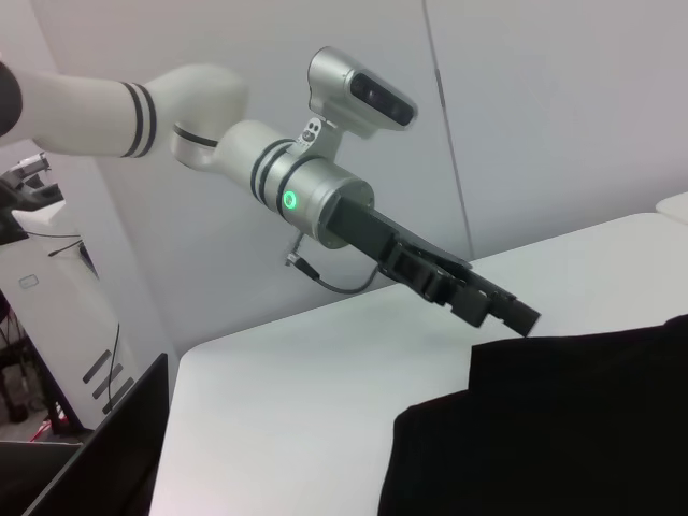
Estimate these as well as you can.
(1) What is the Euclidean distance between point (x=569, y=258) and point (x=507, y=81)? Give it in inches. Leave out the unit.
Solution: 8.5
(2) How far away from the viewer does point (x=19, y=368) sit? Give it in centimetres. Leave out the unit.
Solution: 257.6
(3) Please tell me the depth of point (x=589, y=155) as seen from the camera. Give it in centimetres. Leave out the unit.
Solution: 80.3
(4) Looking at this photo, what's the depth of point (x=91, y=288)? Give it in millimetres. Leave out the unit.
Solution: 1986
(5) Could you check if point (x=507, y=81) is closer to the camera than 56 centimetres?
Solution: no
